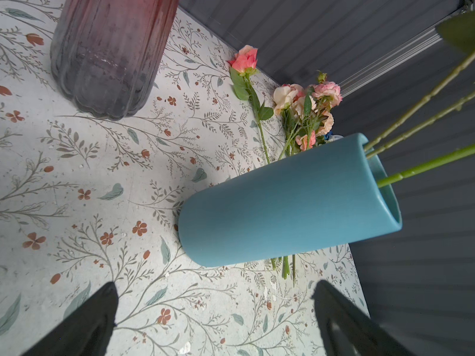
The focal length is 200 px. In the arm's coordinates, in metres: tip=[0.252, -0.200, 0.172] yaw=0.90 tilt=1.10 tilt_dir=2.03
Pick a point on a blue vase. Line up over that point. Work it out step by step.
Blue vase: pixel (307, 203)
Spot straight below the gripper: (117, 289)
Error right in the picture ≈ 0.070 m
Error up in the picture ≈ 0.052 m
Picture right, in the arm's axes = (cos(yaw), sin(yaw)) = (cos(0.90), sin(0.90)) = (0.622, 0.783)
Picture up, in the arm's axes = (-sin(yaw), cos(yaw)) = (-0.783, 0.622)
Move = error right × picture right + error up × picture up = 0.070 × (0.622, 0.783) + 0.052 × (-0.783, 0.622) = (0.003, 0.087) m
Goal = tip + move = (0.252, -0.200) + (0.003, 0.087) = (0.255, -0.113) m
Distance to move = √(0.003² + 0.087²) = 0.087 m
Already lined up (within 0.02 m)? 0.087 ≥ 0.02, so no
